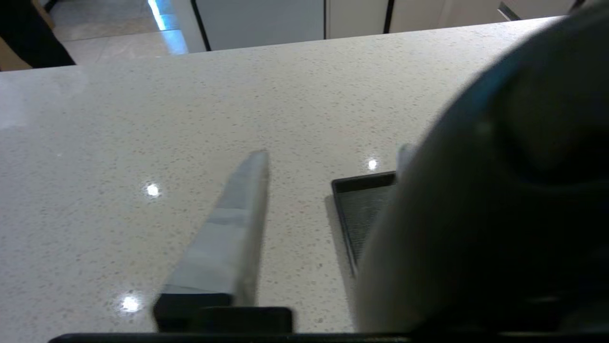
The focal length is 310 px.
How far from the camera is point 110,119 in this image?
0.405m

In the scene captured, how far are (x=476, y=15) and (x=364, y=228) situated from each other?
1.735m

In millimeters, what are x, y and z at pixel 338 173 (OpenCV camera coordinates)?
(34, -3, 338)

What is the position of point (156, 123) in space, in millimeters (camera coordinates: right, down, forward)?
(-192, -68, 396)

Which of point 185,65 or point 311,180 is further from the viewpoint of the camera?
point 185,65

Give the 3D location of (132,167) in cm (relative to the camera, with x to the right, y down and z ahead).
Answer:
(-19.9, -1.0, 35.3)

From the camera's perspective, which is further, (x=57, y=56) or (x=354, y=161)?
(x=57, y=56)

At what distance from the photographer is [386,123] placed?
38.0 centimetres

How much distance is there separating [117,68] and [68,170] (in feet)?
0.665

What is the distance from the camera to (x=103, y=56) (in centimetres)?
237.7

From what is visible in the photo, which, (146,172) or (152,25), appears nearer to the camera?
(146,172)

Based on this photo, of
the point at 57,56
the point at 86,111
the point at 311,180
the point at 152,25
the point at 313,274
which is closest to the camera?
the point at 313,274

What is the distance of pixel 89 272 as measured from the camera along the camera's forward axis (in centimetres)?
28.0

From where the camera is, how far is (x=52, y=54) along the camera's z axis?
1240 millimetres

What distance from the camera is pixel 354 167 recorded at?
1.121ft

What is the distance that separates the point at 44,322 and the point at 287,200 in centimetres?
23.0

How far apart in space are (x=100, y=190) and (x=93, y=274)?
0.098 meters

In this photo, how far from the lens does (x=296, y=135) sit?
38.0 cm

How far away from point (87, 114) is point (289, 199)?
312 mm

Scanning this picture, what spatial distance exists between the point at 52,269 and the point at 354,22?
1.902 m

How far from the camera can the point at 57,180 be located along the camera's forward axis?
1.138 ft

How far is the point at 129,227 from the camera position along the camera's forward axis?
1.004 feet

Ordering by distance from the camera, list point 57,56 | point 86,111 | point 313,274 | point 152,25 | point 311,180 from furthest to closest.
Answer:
point 152,25
point 57,56
point 86,111
point 311,180
point 313,274
